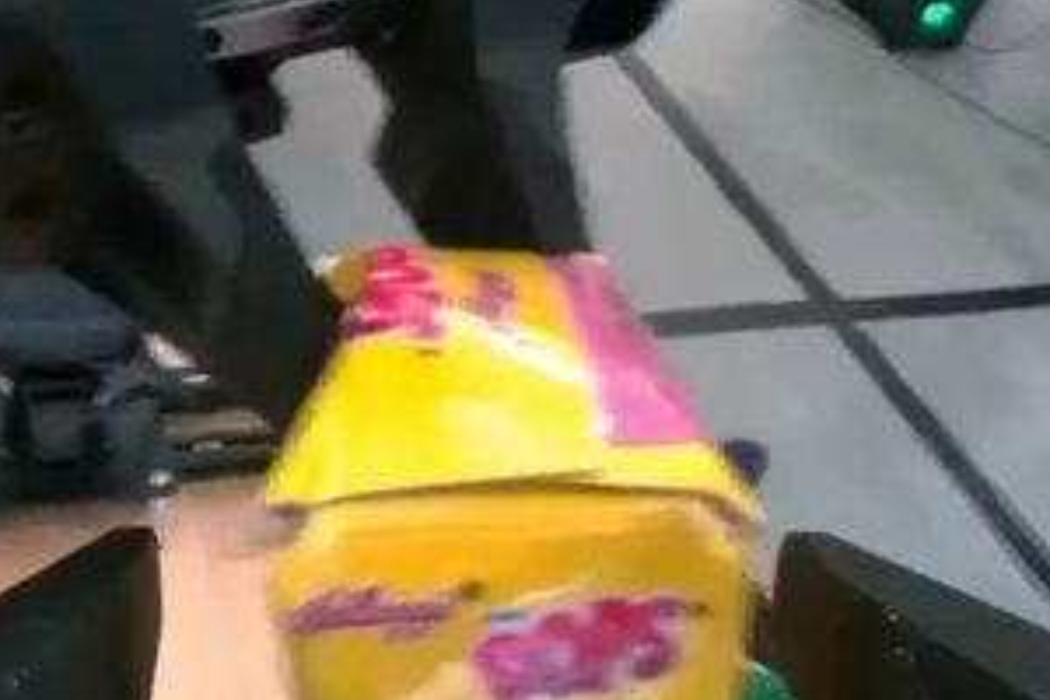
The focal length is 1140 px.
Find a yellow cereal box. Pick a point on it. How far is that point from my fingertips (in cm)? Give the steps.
Where the fingertips would meet: pixel (483, 582), depth ≈ 10.9 cm
Yellow cereal box: pixel (505, 495), depth ≈ 9.1 cm
Ahead = object depth - fingertip depth = 9.1 - 10.9 = -1.8 cm
Right of the fingertips ≈ 0.0 cm
Down from the fingertips ≈ -1.0 cm
Distance = sqrt(ahead^2 + right^2 + down^2) = sqrt((-1.8)^2 + 0.0^2 + (-1.0)^2) = 2.1 cm
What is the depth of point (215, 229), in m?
0.145
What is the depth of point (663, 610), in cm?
9.1
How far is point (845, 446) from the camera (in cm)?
205.5
